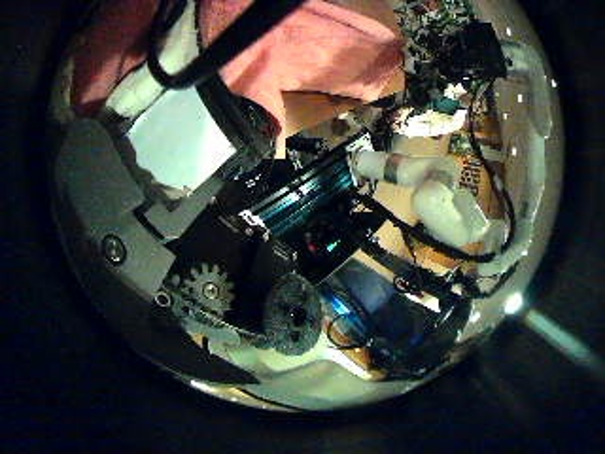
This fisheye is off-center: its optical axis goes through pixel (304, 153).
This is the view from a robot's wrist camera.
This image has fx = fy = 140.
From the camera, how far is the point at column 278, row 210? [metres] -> 0.373 m, roughly.
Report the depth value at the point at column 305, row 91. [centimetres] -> Its depth is about 30.8 cm.
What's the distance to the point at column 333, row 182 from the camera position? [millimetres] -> Somewhere near 455 mm.
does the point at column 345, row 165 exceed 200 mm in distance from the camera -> Yes
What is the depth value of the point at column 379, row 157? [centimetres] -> It's 41.1 cm away.
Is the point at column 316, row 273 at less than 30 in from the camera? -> Yes
